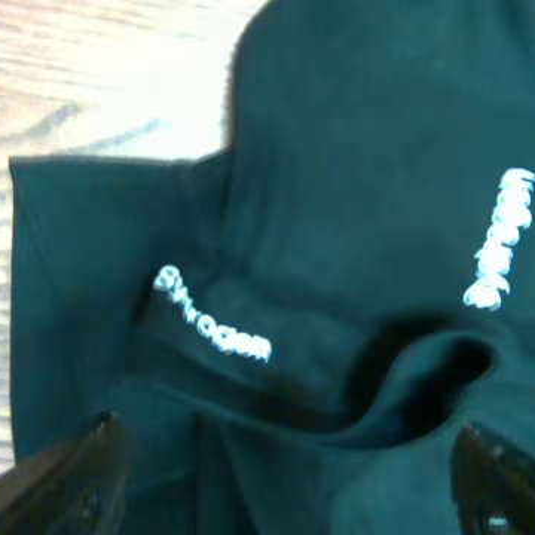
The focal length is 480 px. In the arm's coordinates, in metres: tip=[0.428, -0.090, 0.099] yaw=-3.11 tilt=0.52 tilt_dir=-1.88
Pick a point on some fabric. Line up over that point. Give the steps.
Fabric: at (455, 251)
Spot straight below the gripper: (244, 360)
Error right in the image ≈ 0.092 m
Error up in the image ≈ 0.045 m
Image right, in the arm's axes = (cos(yaw), sin(yaw)) = (cos(-3.11), sin(-3.11)) = (-1.000, -0.032)
Image up, in the arm's axes = (-sin(yaw), cos(yaw)) = (0.032, -1.000)
Move = error right × image right + error up × image up = 0.092 × (-1.000, -0.032) + 0.045 × (0.032, -1.000) = (-0.091, -0.048) m
New position = tip + move = (0.428, -0.090) + (-0.091, -0.048) = (0.337, -0.138) m
Length of the move = √((-0.091)² + (-0.048)²) = 0.103 m
Lined up before the move (within 0.02 m)? 0.103 ≥ 0.02, so no
